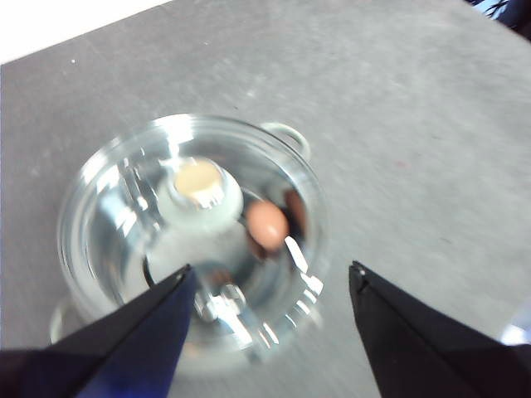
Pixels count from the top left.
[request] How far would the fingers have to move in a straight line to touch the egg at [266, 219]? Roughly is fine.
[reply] The gap is 0.29 m.
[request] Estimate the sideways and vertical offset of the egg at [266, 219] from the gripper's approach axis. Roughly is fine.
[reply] Move the gripper 0.01 m to the left and 0.10 m down.
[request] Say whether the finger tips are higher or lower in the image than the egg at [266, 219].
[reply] In the image, the finger tips appear lower than the egg at [266, 219].
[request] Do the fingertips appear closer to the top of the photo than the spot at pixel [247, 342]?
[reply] Yes.
